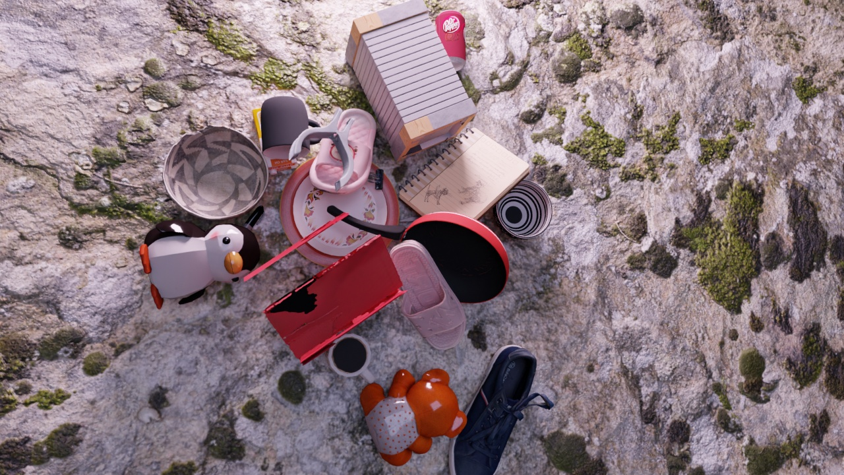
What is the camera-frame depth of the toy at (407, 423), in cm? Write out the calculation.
Opposite edges: (369, 431), (455, 393)
Actual size parallel to the image plane ≈ 17.3 cm
Apparent size = √((455 − 369)² + (431 − 393)²) = 94 px
Focal length ≈ 610 px
Depth = focal length × actual size / apparent size = 610 × 17.3 / 94 = 112.3 cm
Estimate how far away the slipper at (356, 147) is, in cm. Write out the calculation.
Opposite edges: (359, 109), (331, 192)
Actual size parallel to the image plane ≈ 16.8 cm
Apparent size = √((359 − 331)² + (192 − 109)²) = 88 px
Depth = focal length × actual size / apparent size = 610 × 16.8 / 88 = 116.5 cm
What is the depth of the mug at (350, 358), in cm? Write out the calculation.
Opposite edges: (350, 333), (350, 377)
Actual size parallel to the image plane ≈ 7.9 cm
Apparent size = 377 − 333 = 44 px
Depth = focal length × actual size / apparent size = 610 × 7.9 / 44 = 109.5 cm
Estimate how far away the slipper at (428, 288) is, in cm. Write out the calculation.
Opposite edges: (393, 246), (455, 345)
Actual size parallel to the image plane ≈ 21.5 cm
Apparent size = √((455 − 393)² + (345 − 246)²) = 117 px
Depth = focal length × actual size / apparent size = 610 × 21.5 / 117 = 112.1 cm
